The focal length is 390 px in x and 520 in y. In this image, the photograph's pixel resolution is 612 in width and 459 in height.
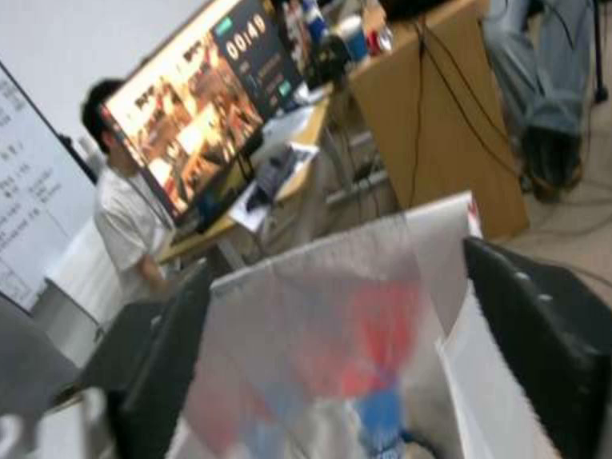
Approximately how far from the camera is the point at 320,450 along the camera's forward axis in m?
0.47

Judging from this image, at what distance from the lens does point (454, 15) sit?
4.238 feet

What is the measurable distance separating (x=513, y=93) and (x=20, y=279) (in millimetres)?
2630

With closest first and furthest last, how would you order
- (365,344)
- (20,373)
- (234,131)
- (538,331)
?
(538,331) → (365,344) → (20,373) → (234,131)

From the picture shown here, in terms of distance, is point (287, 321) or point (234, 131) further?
point (234, 131)

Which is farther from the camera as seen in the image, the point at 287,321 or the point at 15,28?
the point at 15,28

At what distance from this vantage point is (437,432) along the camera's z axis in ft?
1.27

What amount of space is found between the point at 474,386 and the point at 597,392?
18.6 cm

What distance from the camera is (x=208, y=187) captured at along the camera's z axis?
1.33m

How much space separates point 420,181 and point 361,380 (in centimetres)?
129.7

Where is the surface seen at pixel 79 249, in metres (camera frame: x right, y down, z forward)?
(-1.119, 0.076, 1.900)

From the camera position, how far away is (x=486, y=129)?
1440 mm

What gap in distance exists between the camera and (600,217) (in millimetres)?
1435

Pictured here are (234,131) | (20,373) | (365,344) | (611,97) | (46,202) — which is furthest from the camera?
(46,202)

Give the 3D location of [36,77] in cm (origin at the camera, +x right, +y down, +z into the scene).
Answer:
(-175.8, -74.6, 250.8)

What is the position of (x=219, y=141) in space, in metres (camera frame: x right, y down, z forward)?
(-0.297, -0.225, 1.340)

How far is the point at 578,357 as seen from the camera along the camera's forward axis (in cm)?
7.5

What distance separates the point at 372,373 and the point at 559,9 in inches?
62.51

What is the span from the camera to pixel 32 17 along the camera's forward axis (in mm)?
2558

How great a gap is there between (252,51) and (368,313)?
3.819 feet

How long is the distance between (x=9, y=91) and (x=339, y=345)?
2.73 m

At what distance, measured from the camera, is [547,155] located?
1.59 m

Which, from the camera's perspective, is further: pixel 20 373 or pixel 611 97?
pixel 611 97
